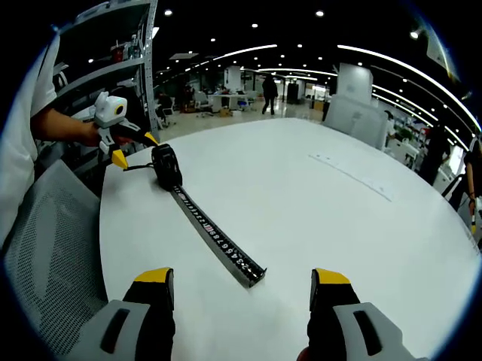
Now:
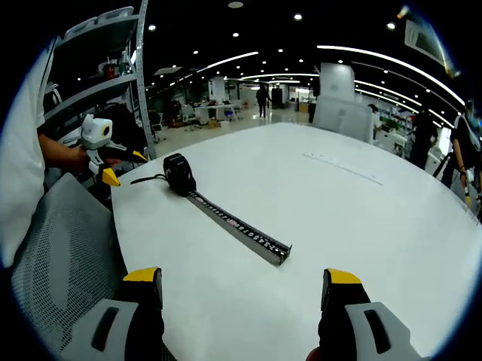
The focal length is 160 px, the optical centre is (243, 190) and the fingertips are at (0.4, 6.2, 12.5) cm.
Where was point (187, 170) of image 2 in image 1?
[173, 163]
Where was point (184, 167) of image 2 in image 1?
[170, 160]
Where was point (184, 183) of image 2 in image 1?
[169, 177]
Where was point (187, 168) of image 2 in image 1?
[173, 160]
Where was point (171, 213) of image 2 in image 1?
[153, 209]
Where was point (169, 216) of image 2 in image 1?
[151, 211]
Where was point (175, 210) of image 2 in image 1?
[157, 205]
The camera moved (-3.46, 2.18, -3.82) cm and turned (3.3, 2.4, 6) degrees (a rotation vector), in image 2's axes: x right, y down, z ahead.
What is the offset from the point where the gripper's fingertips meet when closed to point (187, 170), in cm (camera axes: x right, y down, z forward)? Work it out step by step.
In image 1: (173, 163)
Lens distortion: too large to triangulate
Depth by eye ≈ 33.2 cm
Right of the camera ≈ -12.2 cm
Down from the camera ≈ -4.4 cm
Offset = (right, down, depth) - fingertips = (-12.2, -4.4, 33.2) - (0.4, 6.2, 12.5) = (-12.6, -10.6, 20.7) cm
Would closing now pinch that exact spot? no
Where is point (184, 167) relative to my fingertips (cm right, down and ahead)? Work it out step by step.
In image 1: (170, 160)
Lens distortion: too large to triangulate
Depth by eye ≈ 32.8 cm
Right of the camera ≈ -12.8 cm
Down from the camera ≈ -5.1 cm
Offset = (right, down, depth) - fingertips = (-12.8, -5.1, 32.8) - (0.4, 6.2, 12.5) = (-13.2, -11.3, 20.3) cm
Would closing now pinch that exact spot? no
